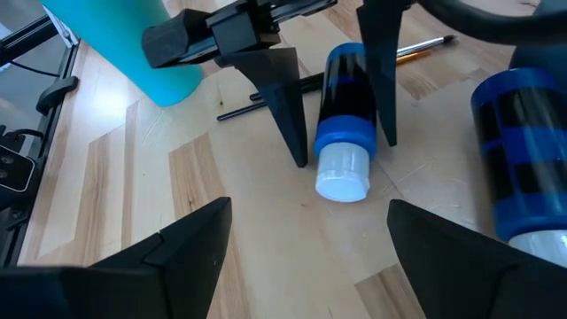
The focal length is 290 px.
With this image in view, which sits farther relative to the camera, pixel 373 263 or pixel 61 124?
pixel 61 124

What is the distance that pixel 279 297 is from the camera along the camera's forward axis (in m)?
0.144

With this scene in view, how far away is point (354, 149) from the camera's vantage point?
5.69 inches

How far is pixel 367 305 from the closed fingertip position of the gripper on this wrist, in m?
0.058

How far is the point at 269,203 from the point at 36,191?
0.806 feet

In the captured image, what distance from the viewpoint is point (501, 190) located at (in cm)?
11.2

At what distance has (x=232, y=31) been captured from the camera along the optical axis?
0.139m

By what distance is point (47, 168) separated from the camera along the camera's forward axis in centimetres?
29.0

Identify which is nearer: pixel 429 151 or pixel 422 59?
pixel 429 151

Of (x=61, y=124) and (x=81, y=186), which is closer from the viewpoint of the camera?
(x=81, y=186)

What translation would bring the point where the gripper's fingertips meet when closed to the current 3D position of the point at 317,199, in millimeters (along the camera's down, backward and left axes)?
(4, -58, -9)

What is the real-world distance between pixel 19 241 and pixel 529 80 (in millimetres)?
368

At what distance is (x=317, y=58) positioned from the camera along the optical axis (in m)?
0.238

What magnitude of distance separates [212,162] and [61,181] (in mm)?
167

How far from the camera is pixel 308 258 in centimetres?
15.0

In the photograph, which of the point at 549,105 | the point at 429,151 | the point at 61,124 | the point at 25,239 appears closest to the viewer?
the point at 549,105

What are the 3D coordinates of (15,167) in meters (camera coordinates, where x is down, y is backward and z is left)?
(0.006, -0.262, 0.246)

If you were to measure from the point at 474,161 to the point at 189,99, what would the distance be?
0.231 metres

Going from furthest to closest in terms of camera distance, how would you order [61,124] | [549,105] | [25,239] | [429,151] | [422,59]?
[61,124] → [25,239] → [422,59] → [429,151] → [549,105]

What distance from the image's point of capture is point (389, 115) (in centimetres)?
15.6

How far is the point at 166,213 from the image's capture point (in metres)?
0.201

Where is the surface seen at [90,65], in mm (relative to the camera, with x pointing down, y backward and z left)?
(-135, -404, 273)

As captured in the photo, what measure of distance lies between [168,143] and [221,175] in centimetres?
7.1

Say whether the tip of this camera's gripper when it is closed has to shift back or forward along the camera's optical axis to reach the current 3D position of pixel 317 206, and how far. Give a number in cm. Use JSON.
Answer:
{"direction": "forward", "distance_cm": 5.6}

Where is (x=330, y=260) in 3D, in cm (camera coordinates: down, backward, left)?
(5.0, -14.6, -2.4)

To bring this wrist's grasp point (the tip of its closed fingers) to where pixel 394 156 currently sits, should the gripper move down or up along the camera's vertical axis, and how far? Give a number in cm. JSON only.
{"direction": "up", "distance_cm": 2.1}

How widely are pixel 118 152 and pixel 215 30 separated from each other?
0.178m
